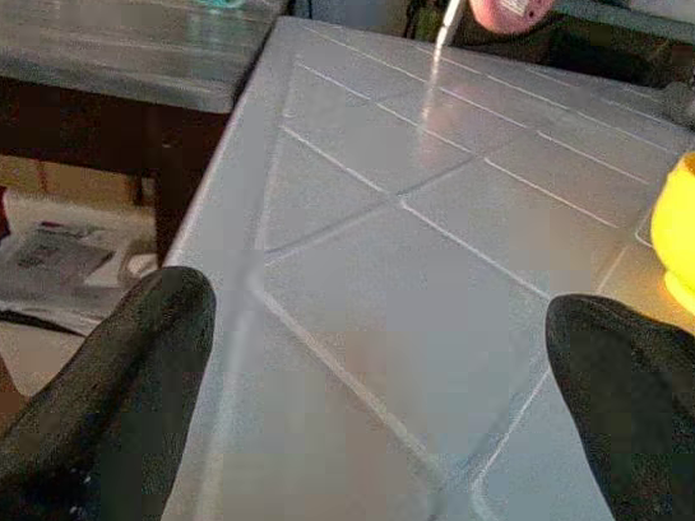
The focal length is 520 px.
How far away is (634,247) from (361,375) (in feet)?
0.641

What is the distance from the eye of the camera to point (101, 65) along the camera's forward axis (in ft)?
1.188

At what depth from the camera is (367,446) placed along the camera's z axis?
0.472 feet

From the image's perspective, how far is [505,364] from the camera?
0.597 feet

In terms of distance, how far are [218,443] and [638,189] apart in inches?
13.50

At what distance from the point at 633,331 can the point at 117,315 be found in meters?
0.079

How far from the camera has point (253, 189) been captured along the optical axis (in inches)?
9.86

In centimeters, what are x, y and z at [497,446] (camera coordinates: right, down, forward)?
(4.5, 5.5, 15.2)

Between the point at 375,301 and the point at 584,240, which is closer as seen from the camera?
the point at 375,301

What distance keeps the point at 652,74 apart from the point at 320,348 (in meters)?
0.870

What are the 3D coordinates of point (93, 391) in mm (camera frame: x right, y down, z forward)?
(-31, 16, 63)

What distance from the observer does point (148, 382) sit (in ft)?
0.228

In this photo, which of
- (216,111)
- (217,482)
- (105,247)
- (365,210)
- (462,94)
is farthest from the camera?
(105,247)

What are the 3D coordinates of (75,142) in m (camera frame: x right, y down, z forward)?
(-0.216, -0.094, 0.410)

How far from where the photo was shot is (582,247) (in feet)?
0.877

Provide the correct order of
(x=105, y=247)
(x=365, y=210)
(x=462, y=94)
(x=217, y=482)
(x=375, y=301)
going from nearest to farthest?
(x=217, y=482)
(x=375, y=301)
(x=365, y=210)
(x=462, y=94)
(x=105, y=247)

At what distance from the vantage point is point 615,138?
0.457 metres

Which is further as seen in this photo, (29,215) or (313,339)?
(29,215)

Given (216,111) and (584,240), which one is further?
(216,111)

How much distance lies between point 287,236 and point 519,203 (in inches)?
5.83

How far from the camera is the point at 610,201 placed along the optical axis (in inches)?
12.95

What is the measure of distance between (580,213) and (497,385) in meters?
0.173

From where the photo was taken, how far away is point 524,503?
138mm
